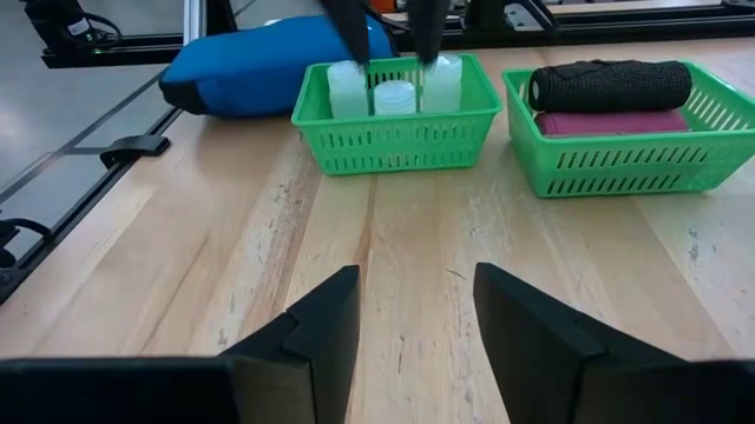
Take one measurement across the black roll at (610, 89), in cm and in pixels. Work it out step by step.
Physical span ≈ 3.7 cm
Edge pixels: (610, 61), (610, 111)
Apparent span = 111 - 61 = 50 px
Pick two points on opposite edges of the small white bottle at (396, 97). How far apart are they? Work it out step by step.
Physical span ≈ 3.1 cm
Edge pixels: (374, 97), (415, 97)
Apparent span = 415 - 374 = 41 px
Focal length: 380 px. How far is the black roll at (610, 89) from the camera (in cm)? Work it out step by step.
Depth = focal length * physical span / apparent span = 380 * 3.7 / 50 = 28.1 cm
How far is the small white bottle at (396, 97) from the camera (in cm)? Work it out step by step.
Depth = focal length * physical span / apparent span = 380 * 3.1 / 41 = 28.7 cm
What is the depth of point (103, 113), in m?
2.26
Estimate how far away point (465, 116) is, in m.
0.27
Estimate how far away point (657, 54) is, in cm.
45.2
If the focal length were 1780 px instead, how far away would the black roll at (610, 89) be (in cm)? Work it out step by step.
Depth = focal length * physical span / apparent span = 1780 * 3.7 / 50 = 131.7 cm
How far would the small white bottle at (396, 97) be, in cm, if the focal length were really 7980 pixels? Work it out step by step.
Depth = focal length * physical span / apparent span = 7980 * 3.1 / 41 = 603.4 cm
